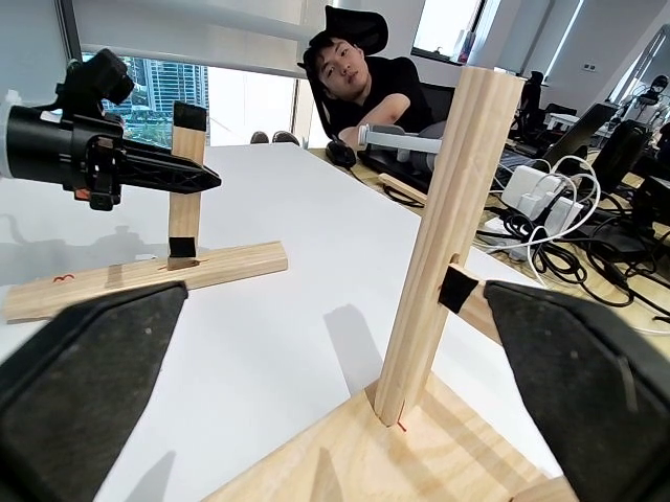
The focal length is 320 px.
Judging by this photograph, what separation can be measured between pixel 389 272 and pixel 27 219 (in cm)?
41.8

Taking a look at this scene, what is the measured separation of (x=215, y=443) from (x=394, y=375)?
0.409 feet

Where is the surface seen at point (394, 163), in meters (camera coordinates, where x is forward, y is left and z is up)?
(0.729, -0.136, 0.243)

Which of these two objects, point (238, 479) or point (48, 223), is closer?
point (238, 479)

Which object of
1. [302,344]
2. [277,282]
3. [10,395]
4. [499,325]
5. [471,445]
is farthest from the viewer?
[277,282]

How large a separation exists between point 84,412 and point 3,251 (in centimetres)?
37.4

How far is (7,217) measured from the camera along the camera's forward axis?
344 millimetres

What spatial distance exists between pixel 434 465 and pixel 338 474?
6.6cm

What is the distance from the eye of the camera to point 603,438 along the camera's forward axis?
55mm

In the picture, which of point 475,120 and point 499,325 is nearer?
point 499,325

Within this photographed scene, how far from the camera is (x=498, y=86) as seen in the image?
14.2 centimetres

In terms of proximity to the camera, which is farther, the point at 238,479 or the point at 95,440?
the point at 238,479

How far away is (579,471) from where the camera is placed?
6.0 centimetres

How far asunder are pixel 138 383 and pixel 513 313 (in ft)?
0.30

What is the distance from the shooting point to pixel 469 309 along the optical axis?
0.574 ft

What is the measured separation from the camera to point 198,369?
24.6cm

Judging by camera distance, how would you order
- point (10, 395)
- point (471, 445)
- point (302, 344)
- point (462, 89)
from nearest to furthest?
point (10, 395) → point (462, 89) → point (471, 445) → point (302, 344)

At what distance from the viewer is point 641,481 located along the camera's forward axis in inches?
1.89

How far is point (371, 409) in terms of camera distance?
0.23 m

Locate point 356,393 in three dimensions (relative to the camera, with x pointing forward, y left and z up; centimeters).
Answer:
(25.6, -1.7, -10.1)

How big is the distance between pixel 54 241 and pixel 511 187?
2.291 ft

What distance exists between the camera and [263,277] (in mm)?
348

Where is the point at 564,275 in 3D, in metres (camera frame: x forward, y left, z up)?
(0.496, -0.358, -0.010)
